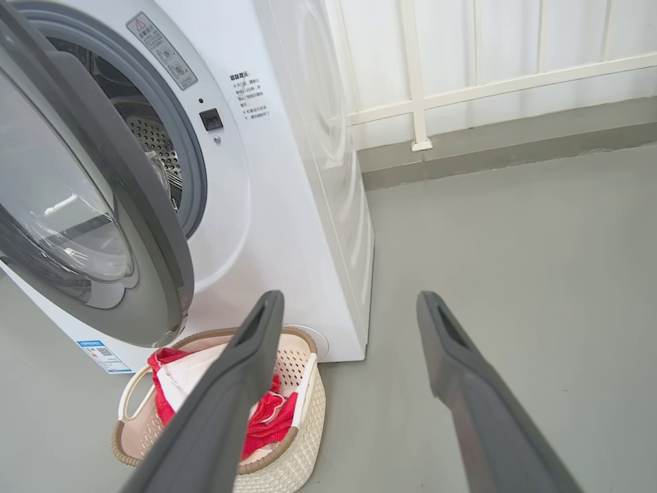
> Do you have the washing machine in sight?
yes
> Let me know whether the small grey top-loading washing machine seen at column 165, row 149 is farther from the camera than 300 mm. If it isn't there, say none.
none
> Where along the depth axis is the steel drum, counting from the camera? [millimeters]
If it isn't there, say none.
~471 mm
